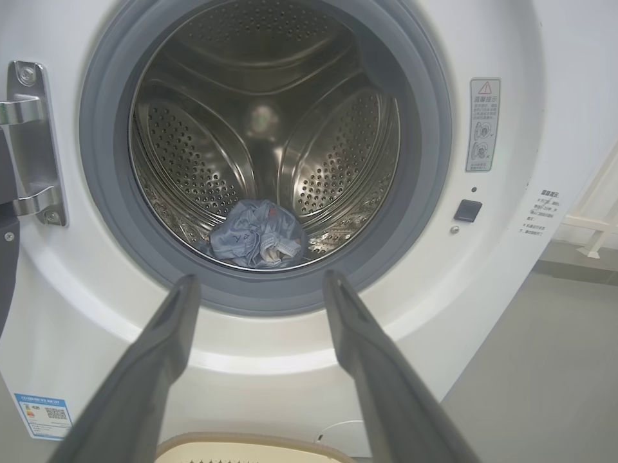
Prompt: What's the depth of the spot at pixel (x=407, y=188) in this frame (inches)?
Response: 13

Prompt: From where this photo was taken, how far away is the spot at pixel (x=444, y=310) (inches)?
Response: 15

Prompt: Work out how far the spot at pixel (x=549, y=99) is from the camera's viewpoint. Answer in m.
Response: 0.28

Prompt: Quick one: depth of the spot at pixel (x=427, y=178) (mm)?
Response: 313

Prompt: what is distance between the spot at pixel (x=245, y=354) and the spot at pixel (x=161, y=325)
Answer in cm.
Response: 33

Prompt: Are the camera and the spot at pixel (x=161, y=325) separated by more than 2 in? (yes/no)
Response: yes

